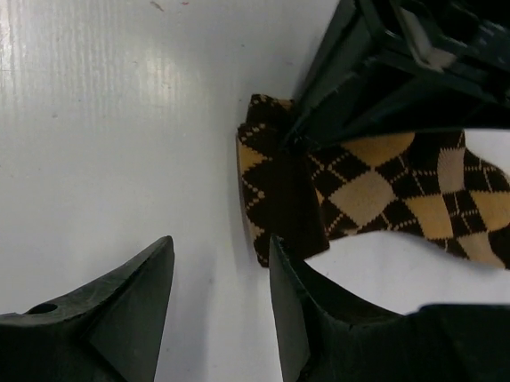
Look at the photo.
Estimate the distance from the fingertips to the fabric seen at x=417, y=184. Use cm. It measures 15.6 cm.
